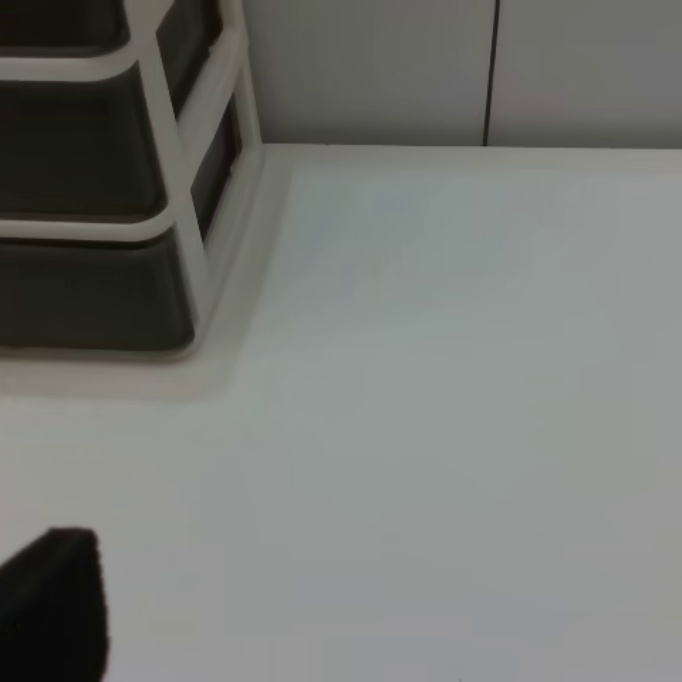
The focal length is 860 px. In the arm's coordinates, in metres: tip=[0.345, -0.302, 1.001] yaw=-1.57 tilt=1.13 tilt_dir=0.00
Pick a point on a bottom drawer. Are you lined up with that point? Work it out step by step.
Bottom drawer: at (57, 291)
Where the gripper would land if it went straight down: below the image
Error right in the image ≈ -0.164 m
Error up in the image ≈ 0.269 m
Image right, in the arm's axes = (cos(yaw), sin(yaw)) = (cos(-1.57), sin(-1.57)) = (0.001, -1.000)
Image up, in the arm's axes = (-sin(yaw), cos(yaw)) = (1.000, 0.001)
Move = error right × image right + error up × image up = -0.164 × (0.001, -1.000) + 0.269 × (1.000, 0.001) = (0.269, 0.164) m
Target = tip + move = (0.345, -0.302) + (0.269, 0.164) = (0.614, -0.138) m
Distance to move = √(0.269² + 0.164²) = 0.315 m
Lined up (within 0.02 m)? 0.315 ≥ 0.02, so no
